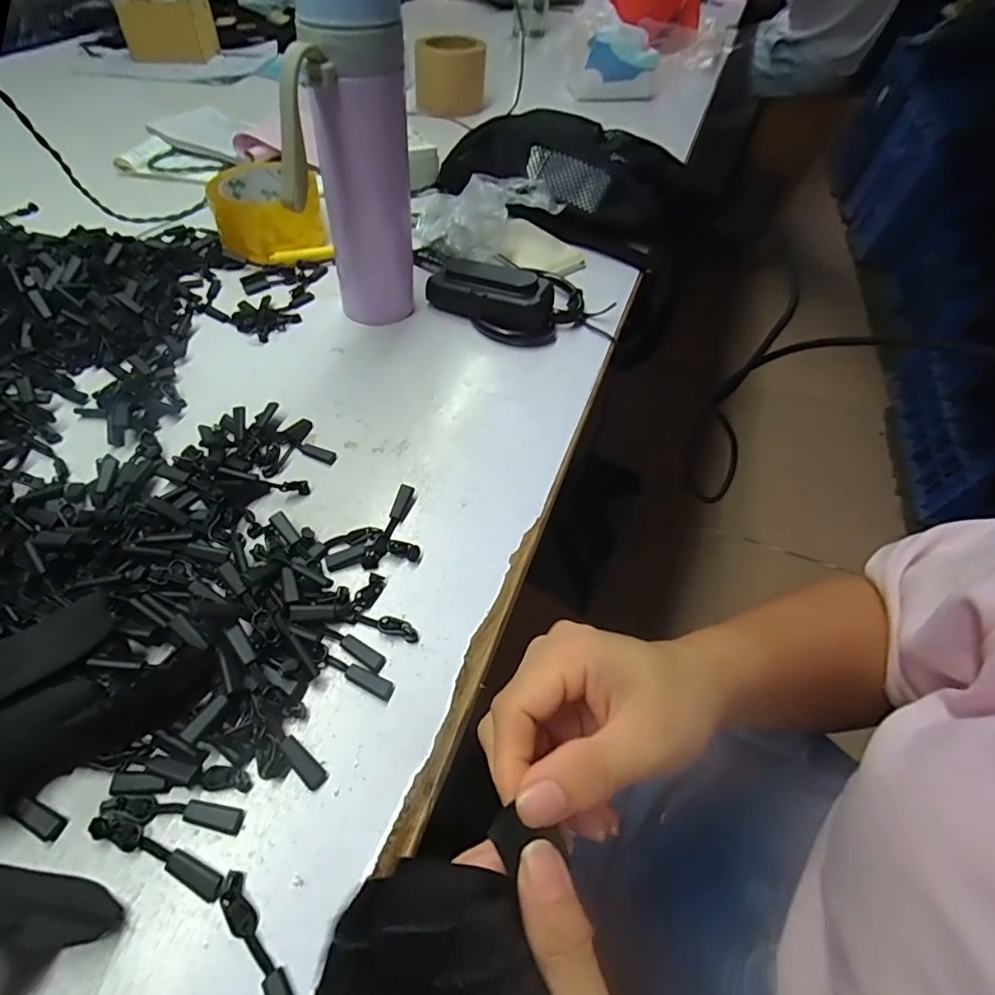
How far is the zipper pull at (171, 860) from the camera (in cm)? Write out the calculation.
Edge pixels: (93, 818), (222, 892)
Physical span ≈ 6.1 cm
Apparent span = √((222 - 93)² + (892 - 818)²) = 149 px
Focal length ≈ 500 px
Depth = focal length × physical span / apparent span = 500 × 6.1 / 149 = 20.5 cm
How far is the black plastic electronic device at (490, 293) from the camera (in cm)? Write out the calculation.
Edge pixels: (427, 279), (553, 309)
Physical span ≈ 11.0 cm
Apparent span = √((553 - 427)² + (309 - 279)²) = 130 px
Depth = focal length × physical span / apparent span = 500 × 11.0 / 130 = 42.3 cm
